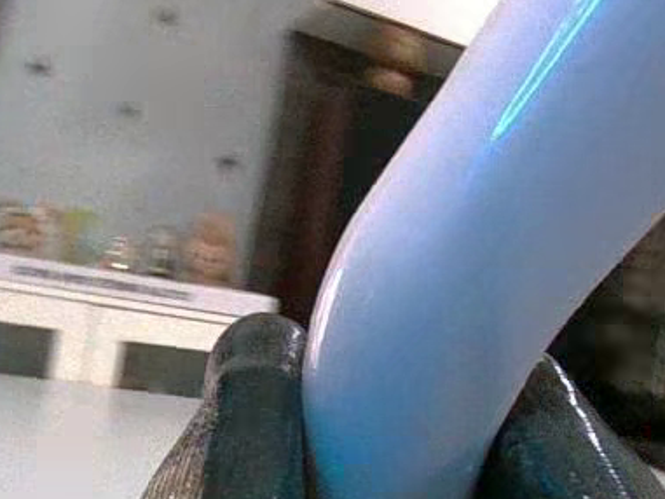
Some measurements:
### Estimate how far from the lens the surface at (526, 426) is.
about 6.8 centimeters

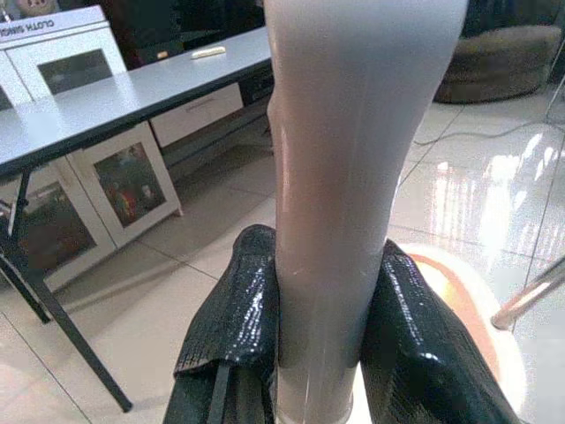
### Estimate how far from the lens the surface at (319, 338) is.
about 7.3 centimeters

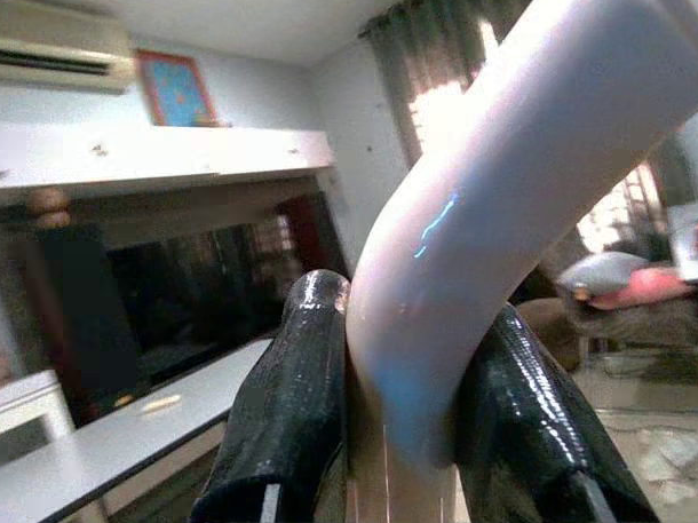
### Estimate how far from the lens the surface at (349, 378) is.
about 7.0 centimeters

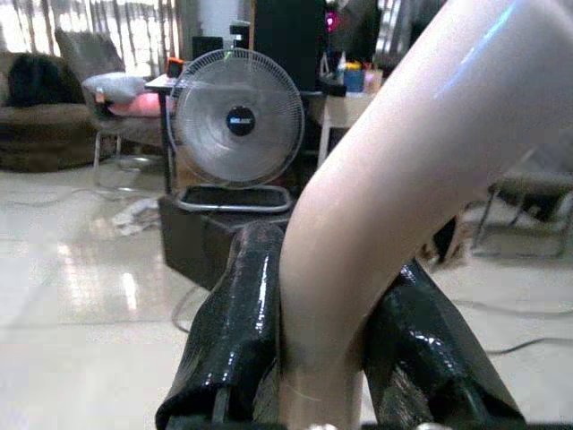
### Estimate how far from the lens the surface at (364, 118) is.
about 6.8 centimeters

